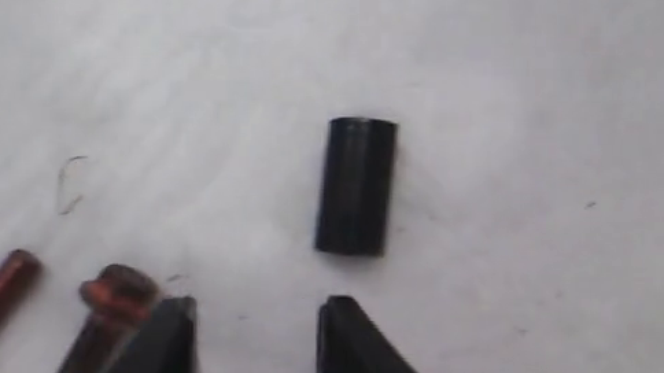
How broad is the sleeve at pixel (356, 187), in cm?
I'd say 1.7 centimetres.
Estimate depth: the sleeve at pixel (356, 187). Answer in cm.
Roughly 16.5 centimetres.
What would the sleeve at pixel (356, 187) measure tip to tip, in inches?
Approximately 1.3 inches.
